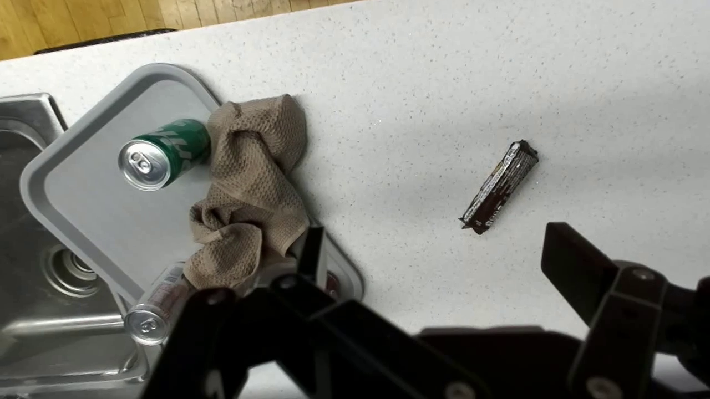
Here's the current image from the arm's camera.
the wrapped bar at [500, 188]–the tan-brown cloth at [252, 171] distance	28.9 cm
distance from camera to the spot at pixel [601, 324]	8.5 cm
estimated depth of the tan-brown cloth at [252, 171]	45.2 cm
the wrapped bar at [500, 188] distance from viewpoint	48.1 cm
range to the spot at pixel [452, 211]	52.6 cm
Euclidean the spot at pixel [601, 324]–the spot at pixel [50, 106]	61.0 cm
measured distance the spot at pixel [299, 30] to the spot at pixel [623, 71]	36.2 cm
